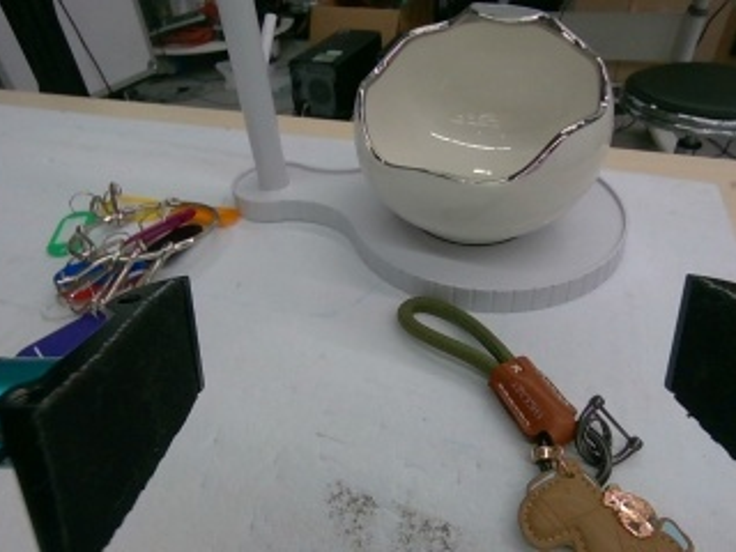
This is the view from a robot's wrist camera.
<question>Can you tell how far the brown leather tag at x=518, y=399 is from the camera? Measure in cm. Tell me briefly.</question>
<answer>Around 20.4 cm.</answer>
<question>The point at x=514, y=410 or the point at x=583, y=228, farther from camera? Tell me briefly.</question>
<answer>The point at x=583, y=228, I'd say.</answer>
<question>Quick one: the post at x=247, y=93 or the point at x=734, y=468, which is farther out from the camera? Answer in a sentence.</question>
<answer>The post at x=247, y=93, it's more distant.</answer>
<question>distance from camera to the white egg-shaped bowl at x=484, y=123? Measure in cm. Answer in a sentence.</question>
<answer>That's 31.3 cm.</answer>
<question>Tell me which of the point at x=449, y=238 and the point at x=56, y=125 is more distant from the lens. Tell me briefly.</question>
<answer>the point at x=56, y=125</answer>
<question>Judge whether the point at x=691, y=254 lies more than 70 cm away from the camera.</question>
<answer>no</answer>
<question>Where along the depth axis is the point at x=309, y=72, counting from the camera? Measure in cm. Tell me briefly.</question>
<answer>161.4 cm from the camera.</answer>
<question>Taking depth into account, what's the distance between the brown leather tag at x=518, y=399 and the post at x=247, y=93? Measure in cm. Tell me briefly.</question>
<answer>Around 23.0 cm, point to point.</answer>
